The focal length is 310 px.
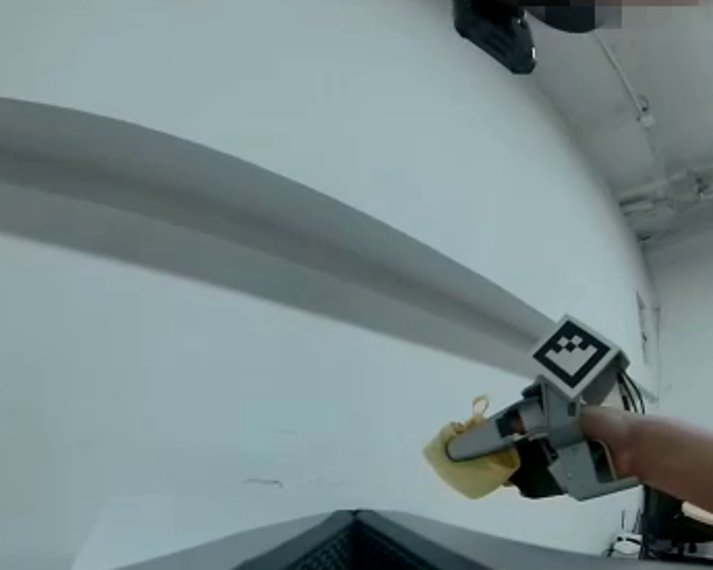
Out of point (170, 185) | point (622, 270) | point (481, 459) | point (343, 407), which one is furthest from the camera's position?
point (622, 270)

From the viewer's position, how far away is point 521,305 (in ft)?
2.871

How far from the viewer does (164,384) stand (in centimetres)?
46.1

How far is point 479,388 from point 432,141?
0.712 m

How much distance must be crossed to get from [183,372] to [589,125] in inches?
102.77

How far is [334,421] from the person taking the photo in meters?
0.608

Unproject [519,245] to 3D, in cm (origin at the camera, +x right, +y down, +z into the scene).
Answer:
(48.3, -13.3, 90.2)

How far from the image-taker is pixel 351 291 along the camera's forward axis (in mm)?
738

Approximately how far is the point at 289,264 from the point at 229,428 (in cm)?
35.8

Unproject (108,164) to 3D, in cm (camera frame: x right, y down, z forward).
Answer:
(-44.2, -24.5, 48.7)

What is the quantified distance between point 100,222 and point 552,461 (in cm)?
75.3

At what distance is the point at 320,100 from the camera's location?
620mm

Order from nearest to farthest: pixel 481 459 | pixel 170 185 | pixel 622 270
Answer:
pixel 481 459 → pixel 170 185 → pixel 622 270

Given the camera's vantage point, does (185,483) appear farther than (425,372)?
No

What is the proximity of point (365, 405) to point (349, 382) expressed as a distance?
2.65 inches

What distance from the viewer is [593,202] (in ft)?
5.377

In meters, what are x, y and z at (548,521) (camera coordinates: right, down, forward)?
(0.838, 0.941, 0.950)

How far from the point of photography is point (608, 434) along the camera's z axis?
0.205 m

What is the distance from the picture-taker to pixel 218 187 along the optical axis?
557 mm

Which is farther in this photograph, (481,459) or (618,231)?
(618,231)

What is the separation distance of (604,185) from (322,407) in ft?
8.463

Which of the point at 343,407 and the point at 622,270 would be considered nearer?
the point at 343,407

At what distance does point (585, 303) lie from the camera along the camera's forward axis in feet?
3.808
